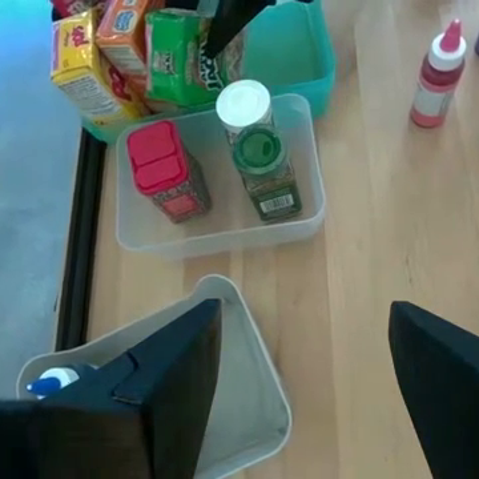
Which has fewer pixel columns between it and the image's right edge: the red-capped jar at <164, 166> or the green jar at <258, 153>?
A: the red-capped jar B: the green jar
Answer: B
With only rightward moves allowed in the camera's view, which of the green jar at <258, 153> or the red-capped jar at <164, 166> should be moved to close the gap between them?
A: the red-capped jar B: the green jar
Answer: A
